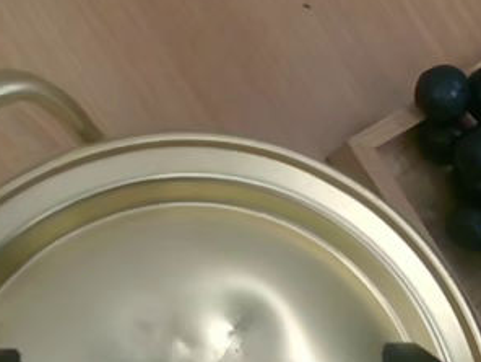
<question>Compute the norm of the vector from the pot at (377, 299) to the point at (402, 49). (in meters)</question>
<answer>around 0.139 m</answer>
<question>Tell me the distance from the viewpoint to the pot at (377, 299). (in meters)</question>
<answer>around 0.180 m</answer>
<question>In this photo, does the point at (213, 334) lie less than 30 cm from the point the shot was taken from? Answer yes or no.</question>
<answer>yes</answer>
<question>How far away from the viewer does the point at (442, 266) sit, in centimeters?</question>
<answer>around 17.9 cm</answer>
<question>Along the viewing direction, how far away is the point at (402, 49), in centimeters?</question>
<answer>around 27.9 cm</answer>
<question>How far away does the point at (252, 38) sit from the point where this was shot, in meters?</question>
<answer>around 0.270 m</answer>
